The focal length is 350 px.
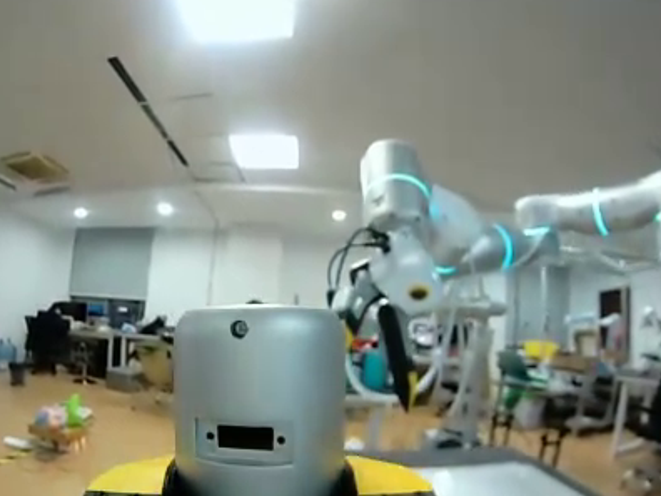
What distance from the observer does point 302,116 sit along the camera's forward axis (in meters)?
2.737

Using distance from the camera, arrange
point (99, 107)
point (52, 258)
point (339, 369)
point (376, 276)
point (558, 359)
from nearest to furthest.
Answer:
point (339, 369)
point (376, 276)
point (99, 107)
point (558, 359)
point (52, 258)

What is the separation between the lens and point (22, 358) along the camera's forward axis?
351.9 centimetres

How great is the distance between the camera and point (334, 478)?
0.077 metres

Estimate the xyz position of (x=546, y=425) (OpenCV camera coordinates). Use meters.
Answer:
(2.503, 1.762, 3.027)

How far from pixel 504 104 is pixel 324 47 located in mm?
1363

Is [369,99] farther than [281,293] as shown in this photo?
No

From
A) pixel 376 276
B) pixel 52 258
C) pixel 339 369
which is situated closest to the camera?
pixel 339 369

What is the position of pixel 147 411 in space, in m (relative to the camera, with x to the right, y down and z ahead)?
(-1.840, 1.644, 2.971)

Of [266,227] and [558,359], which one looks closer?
[558,359]

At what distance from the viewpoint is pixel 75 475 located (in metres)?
1.323

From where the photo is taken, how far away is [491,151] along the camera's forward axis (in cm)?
295.6

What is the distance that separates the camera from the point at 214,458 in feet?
0.223

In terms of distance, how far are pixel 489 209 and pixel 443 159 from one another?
4.527 feet

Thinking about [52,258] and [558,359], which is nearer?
[558,359]

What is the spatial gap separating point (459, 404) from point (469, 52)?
220.3 cm

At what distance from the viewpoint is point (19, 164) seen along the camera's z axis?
9.083ft

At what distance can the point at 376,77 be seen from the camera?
2.236m

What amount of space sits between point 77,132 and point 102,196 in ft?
5.103

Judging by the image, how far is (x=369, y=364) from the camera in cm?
145.8

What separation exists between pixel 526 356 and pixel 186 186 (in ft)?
16.398

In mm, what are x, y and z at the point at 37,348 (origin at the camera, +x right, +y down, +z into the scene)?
(-4239, 1314, 3701)

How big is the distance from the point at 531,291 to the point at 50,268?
7.305 meters
